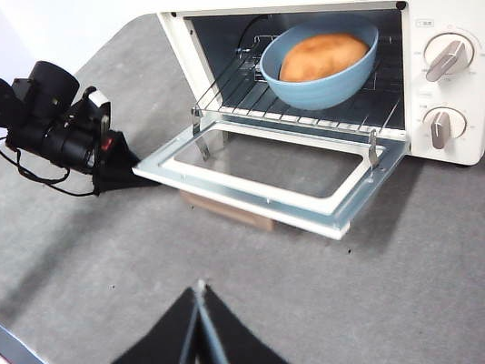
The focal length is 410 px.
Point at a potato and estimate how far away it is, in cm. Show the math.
Pixel: (322, 56)
Endpoints: (281, 69), (362, 42)
Size in the image = sqrt((362 - 281)**2 + (69 - 42)**2) = 85 px
Actual size ~ 8.2 cm
Depth = focal length * actual size / size in the image = 410 * 8.2 / 85 = 39.6 cm
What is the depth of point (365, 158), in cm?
43.9
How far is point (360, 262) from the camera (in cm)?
41.9
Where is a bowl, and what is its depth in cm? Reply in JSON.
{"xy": [317, 91], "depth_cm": 39.6}
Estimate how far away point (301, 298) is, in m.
0.419
